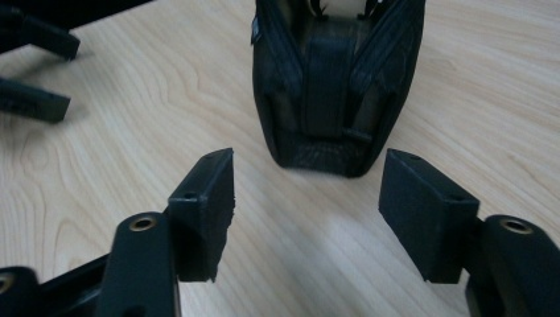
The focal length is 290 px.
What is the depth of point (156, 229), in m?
0.065
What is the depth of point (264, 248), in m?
0.145
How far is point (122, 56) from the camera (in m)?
0.277
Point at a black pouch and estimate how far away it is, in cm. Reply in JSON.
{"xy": [334, 62], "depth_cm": 11.5}
